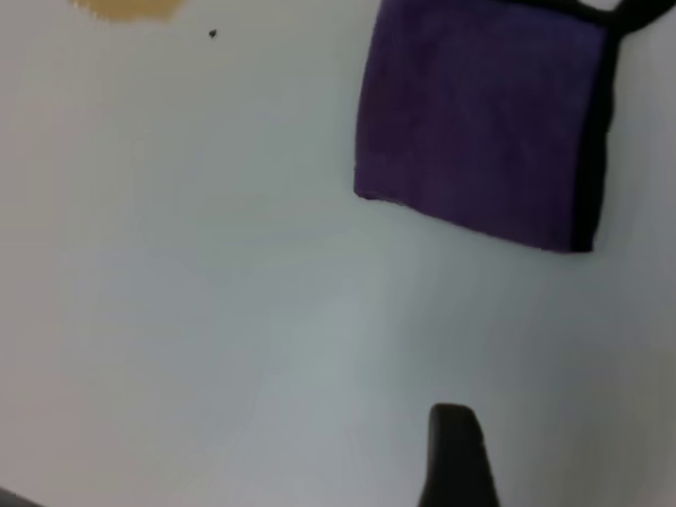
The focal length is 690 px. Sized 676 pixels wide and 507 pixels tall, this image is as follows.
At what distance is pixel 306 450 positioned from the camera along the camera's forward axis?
12.75 inches

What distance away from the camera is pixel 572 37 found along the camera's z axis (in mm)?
325

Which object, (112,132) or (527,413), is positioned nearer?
(527,413)

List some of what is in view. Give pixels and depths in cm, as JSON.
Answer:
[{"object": "rag", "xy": [484, 118], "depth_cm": 32.5}]

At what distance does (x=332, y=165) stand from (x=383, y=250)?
0.049 metres

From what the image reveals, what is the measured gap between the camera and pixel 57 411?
33.5 centimetres

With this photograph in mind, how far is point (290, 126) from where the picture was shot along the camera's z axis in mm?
340

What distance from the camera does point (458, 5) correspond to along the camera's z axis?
0.330 metres

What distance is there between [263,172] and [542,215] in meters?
0.135

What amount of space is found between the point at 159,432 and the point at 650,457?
8.94 inches

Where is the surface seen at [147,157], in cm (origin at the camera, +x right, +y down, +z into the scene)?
(-9.4, -4.7, 34.4)

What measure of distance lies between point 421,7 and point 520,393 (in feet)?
0.613

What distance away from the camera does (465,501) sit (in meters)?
0.092

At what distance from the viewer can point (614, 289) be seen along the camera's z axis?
32.1 centimetres

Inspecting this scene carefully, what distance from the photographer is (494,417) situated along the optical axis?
0.319 metres

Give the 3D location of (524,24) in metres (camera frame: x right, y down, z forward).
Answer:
(0.087, -0.107, 0.328)
